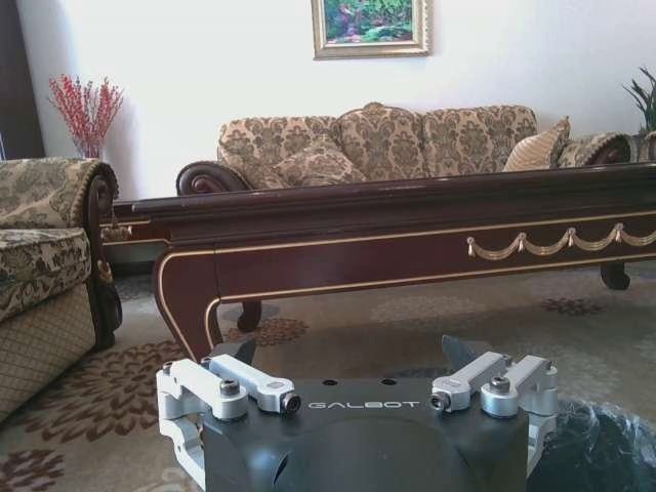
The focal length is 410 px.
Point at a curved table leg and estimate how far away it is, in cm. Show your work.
Position in the image: (188, 310)
Endpoints: (159, 307), (219, 303)
Apparent size = √((219 − 159)² + (307 − 303)²) = 60 px
Real size ≈ 11.3 cm
Distance = focal length × real size / apparent size = 410 × 11.3 / 60 = 77.2 cm
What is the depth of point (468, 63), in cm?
281.9
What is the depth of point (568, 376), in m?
1.001
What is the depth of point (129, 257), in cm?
271.0
